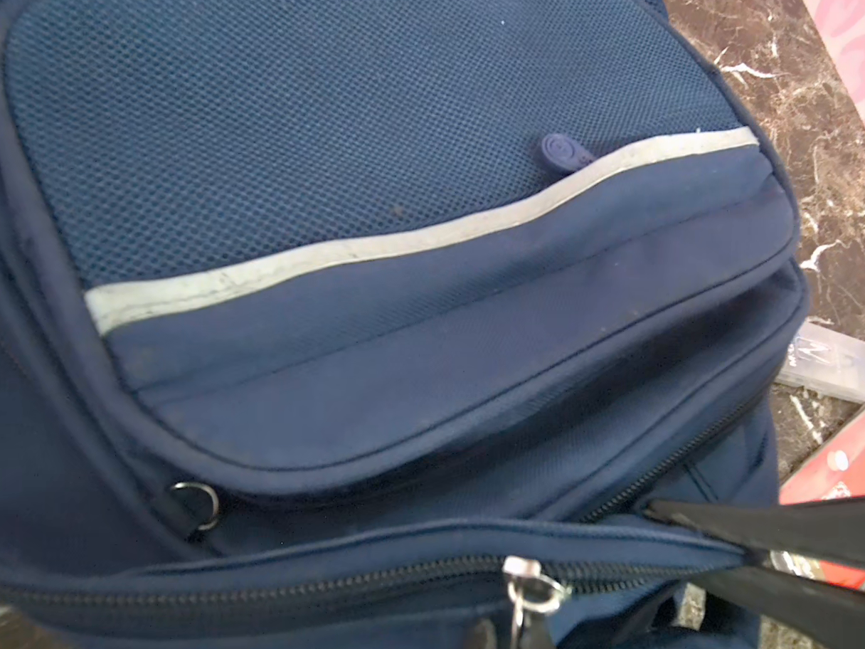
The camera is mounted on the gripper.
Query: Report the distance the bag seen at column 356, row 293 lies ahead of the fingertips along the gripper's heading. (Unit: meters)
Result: 0.050 m
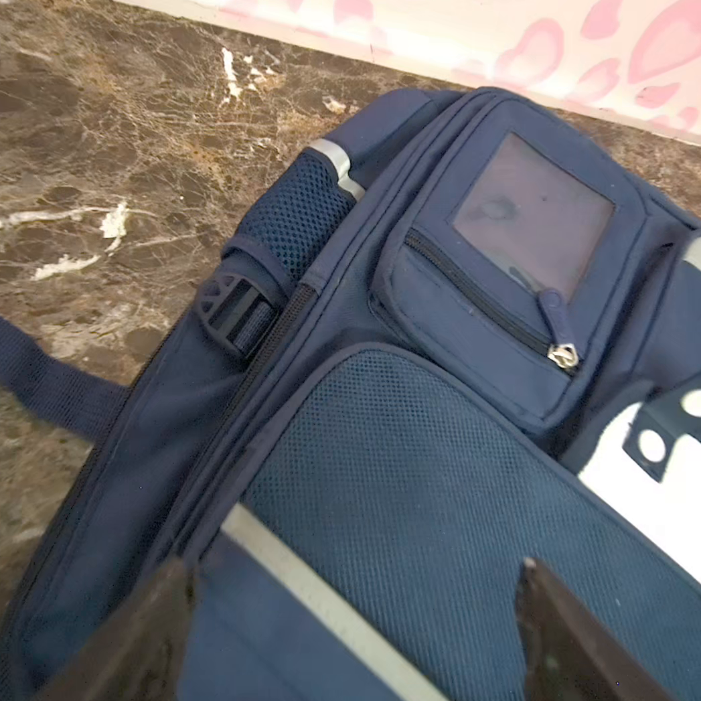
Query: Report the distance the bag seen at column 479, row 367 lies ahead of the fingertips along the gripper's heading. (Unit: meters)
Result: 0.115 m
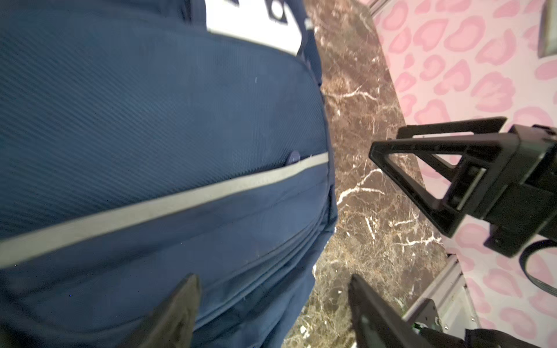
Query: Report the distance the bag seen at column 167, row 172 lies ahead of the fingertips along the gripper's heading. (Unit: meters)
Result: 0.049 m
